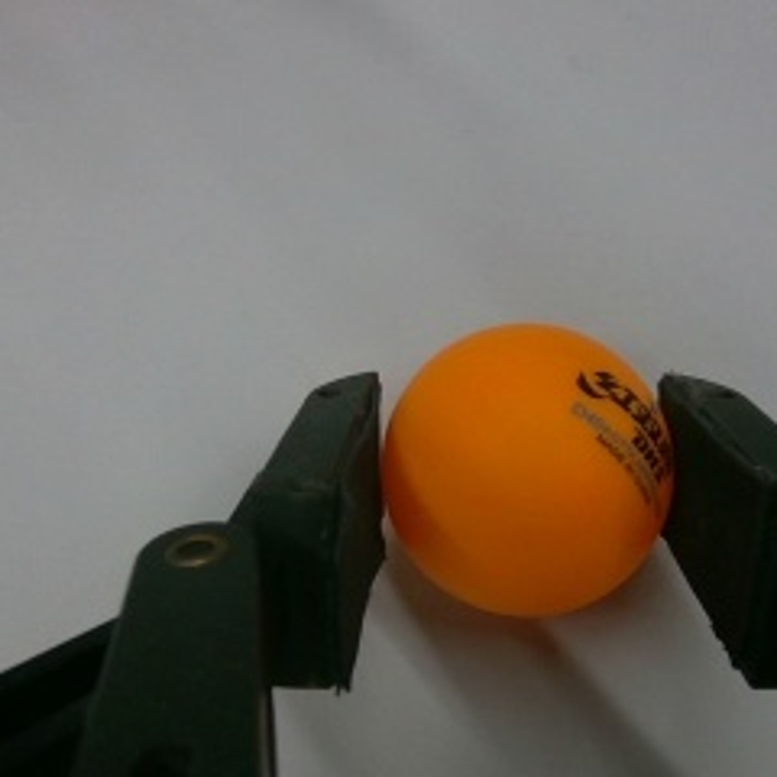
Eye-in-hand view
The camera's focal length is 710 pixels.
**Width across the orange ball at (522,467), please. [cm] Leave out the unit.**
3.4

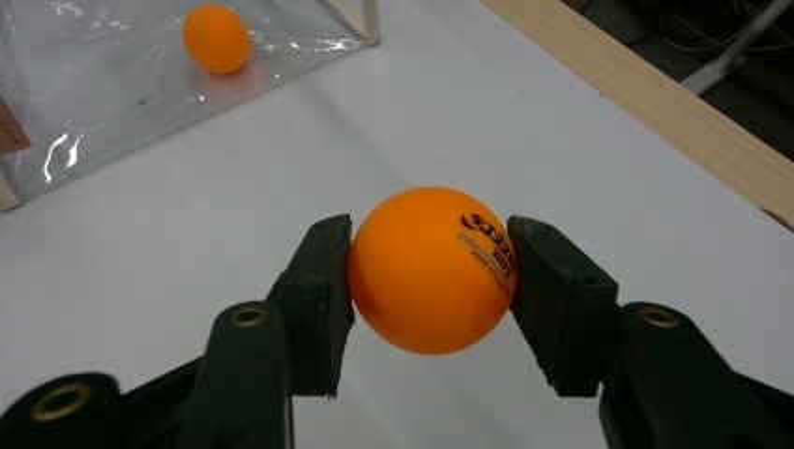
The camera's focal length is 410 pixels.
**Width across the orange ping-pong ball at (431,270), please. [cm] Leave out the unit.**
3.3

